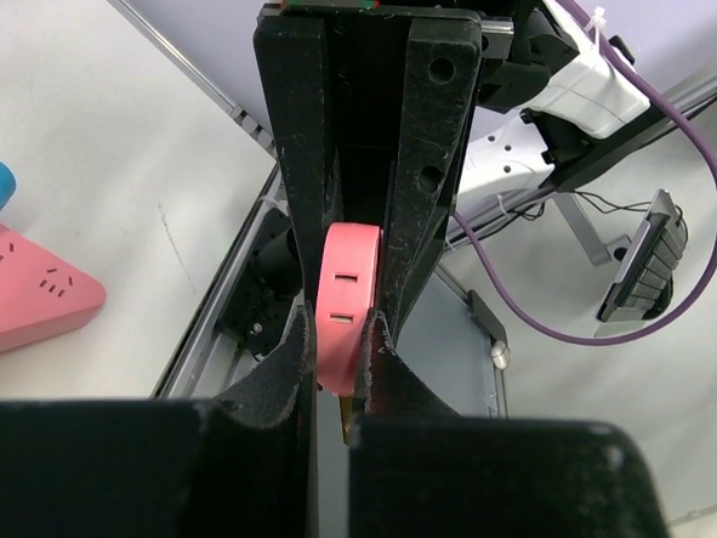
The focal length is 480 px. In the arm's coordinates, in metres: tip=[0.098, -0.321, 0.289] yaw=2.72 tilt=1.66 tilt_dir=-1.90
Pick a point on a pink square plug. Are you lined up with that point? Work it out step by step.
Pink square plug: at (345, 284)
Spot straight below the gripper: (348, 319)
Offset right in the image ≈ -0.009 m
Offset up in the image ≈ 0.005 m
Image right, in the arm's axes = (cos(yaw), sin(yaw)) = (cos(2.72), sin(2.72)) = (-0.912, 0.409)
Image up, in the arm's axes = (-sin(yaw), cos(yaw)) = (-0.409, -0.912)
Move = offset right * image right + offset up * image up = -0.009 * (-0.912, 0.409) + 0.005 * (-0.409, -0.912) = (0.006, -0.008) m
Goal = tip + move = (0.098, -0.321) + (0.006, -0.008) = (0.104, -0.329) m
Distance to move = sqrt(0.006^2 + (-0.008)^2) = 0.010 m
Lined up (within 0.02 m)? 0.010 < 0.02, so yes
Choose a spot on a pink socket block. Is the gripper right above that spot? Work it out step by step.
Pink socket block: at (29, 296)
Spot straight below the gripper: (348, 319)
Offset right in the image ≈ -0.067 m
Offset up in the image ≈ 0.109 m
Image right, in the arm's axes = (cos(yaw), sin(yaw)) = (cos(2.72), sin(2.72)) = (-0.912, 0.409)
Image up, in the arm's axes = (-sin(yaw), cos(yaw)) = (-0.409, -0.912)
Move = offset right * image right + offset up * image up = -0.067 * (-0.912, 0.409) + 0.109 * (-0.409, -0.912) = (0.017, -0.127) m
Goal = tip + move = (0.098, -0.321) + (0.017, -0.127) = (0.115, -0.448) m
Distance to move = sqrt(0.017^2 + (-0.127)^2) = 0.128 m
Lined up (within 0.02 m)? 0.128 >= 0.02, so no
